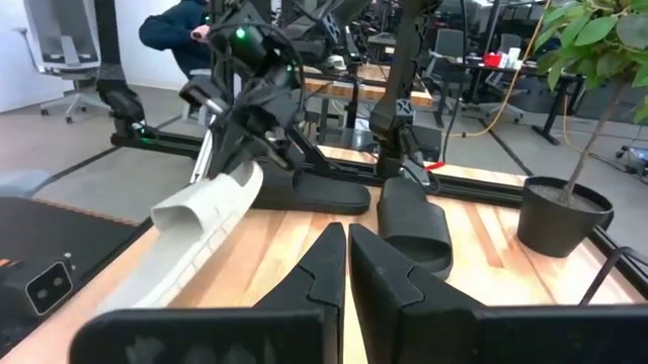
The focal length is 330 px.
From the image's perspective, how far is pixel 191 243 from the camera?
0.35 m

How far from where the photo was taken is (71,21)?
3.14m

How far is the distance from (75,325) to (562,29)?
2.130ft

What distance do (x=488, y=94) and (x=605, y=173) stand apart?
1.84 metres

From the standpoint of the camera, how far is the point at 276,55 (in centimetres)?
43.7

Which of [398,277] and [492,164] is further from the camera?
[492,164]

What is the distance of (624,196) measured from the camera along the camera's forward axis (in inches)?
106.53

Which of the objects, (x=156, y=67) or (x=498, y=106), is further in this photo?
(x=498, y=106)

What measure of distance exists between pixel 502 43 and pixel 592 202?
401.2 centimetres

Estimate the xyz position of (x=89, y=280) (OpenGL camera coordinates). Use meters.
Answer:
(-0.284, -0.124, -0.400)

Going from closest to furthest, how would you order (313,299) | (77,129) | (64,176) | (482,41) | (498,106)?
(313,299)
(64,176)
(77,129)
(482,41)
(498,106)

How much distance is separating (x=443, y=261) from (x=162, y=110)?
3.85m

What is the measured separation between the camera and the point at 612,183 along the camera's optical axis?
292.8cm

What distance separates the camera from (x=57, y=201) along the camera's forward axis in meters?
2.01

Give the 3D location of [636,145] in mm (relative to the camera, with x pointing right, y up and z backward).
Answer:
(3575, 391, -3712)

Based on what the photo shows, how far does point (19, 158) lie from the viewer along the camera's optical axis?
243.2 centimetres

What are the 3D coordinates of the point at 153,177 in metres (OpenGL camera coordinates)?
(-1.225, 0.016, -2.394)

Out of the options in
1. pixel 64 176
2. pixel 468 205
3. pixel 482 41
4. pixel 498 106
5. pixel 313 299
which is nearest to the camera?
pixel 313 299

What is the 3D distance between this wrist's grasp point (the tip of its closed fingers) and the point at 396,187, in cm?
50.2

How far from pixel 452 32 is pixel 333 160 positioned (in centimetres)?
410.9

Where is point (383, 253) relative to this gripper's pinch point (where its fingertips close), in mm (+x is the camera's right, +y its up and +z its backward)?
(5, 0, 28)

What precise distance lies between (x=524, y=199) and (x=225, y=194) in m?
0.47

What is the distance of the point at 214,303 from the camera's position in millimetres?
387

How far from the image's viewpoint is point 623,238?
6.986 feet

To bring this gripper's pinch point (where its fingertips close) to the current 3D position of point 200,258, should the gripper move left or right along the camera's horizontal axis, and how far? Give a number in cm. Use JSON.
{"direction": "left", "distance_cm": 14.1}

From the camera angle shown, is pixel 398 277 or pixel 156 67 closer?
pixel 398 277

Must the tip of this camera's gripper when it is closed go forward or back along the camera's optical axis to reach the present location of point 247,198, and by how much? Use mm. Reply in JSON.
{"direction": "forward", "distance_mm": 313}
